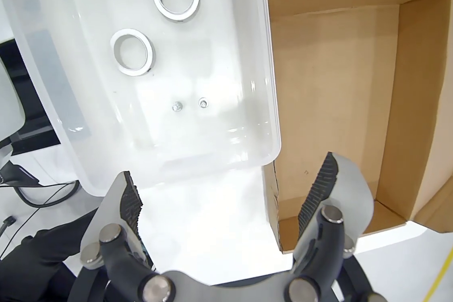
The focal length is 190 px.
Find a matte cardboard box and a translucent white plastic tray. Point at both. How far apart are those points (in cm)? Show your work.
Matte cardboard box: at (387, 77), depth ≈ 26.1 cm
Translucent white plastic tray: at (115, 123), depth ≈ 25.9 cm
Offset across the image ≈ 38.5 cm
Depth offset = 26.1 - 25.9 = 0.2 cm
Straight-line distance = √(offset across the image² + depth offset²) = √(38.5² + 0.2²) = 38.5 cm
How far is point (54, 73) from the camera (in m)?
0.163
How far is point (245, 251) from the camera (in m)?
0.373
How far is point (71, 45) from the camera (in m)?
0.218
